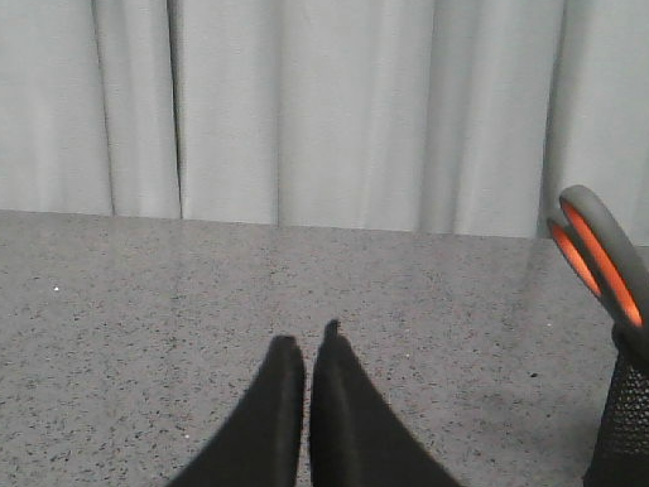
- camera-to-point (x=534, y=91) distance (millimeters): 651
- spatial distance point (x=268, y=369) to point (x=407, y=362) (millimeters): 364
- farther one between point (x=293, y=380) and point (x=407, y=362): point (x=407, y=362)
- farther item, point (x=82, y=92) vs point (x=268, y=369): point (x=82, y=92)
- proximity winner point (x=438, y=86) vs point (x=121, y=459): point (x=121, y=459)
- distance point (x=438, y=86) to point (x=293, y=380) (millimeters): 599
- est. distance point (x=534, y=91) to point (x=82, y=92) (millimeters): 464
